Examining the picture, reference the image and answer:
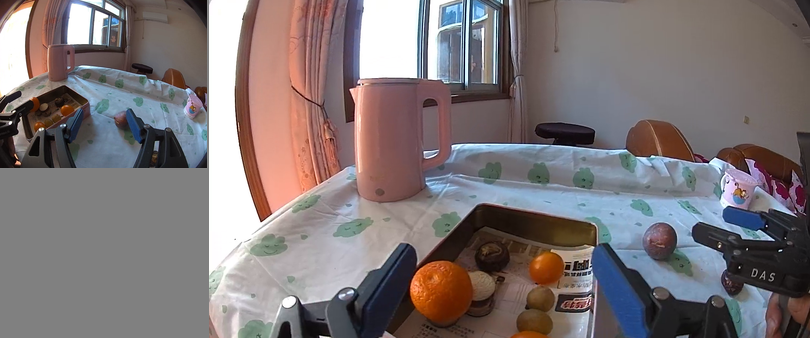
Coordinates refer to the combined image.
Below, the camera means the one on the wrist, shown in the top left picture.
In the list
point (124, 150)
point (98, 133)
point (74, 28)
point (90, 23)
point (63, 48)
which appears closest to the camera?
point (124, 150)

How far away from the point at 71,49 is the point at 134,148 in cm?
48.7

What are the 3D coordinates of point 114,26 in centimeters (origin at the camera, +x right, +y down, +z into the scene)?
(26.2, -165.7, 161.9)

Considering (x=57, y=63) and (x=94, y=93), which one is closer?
(x=94, y=93)

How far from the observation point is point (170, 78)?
973 millimetres

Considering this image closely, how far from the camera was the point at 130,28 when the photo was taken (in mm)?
1672

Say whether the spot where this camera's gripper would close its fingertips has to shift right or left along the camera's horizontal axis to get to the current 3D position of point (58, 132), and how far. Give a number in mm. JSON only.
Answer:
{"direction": "left", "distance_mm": 46}

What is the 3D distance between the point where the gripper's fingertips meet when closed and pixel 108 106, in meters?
0.133

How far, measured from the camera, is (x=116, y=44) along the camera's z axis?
1.993 meters

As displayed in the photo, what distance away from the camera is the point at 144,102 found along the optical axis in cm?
29.2

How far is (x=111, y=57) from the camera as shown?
182.4cm

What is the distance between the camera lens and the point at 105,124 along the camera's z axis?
19.8 centimetres

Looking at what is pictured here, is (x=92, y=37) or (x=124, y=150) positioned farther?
(x=92, y=37)

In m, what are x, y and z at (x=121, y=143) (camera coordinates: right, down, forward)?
(0.039, 0.127, 0.150)

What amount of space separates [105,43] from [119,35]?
0.644 metres

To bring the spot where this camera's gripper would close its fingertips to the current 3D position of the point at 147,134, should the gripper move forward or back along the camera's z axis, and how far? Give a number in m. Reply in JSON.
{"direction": "back", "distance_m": 0.072}

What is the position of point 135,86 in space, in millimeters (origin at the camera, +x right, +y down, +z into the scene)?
(147, -10, 358)

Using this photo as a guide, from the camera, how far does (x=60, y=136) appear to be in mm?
55

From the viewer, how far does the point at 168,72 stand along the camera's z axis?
3.838 ft

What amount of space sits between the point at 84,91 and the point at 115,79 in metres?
0.159

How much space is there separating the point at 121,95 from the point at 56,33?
108.2 cm

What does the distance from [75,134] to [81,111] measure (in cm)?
3.9

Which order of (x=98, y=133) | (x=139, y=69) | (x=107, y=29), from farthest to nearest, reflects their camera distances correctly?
(x=139, y=69) → (x=107, y=29) → (x=98, y=133)

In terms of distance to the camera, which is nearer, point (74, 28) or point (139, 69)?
point (74, 28)

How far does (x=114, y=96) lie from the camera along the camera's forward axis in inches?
12.43

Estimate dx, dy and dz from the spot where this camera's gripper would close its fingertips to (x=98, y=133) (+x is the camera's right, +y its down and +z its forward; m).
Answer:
(-0.015, 0.073, 0.043)

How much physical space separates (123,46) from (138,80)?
210.2 cm
